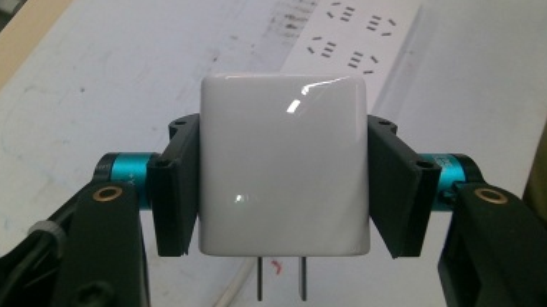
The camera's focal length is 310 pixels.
toward the white power strip, the camera-relative depth direction for the white charger block located at [283, 122]: farther
Vertical direction of the white power strip from the white charger block located at [283, 122] in the frame: up
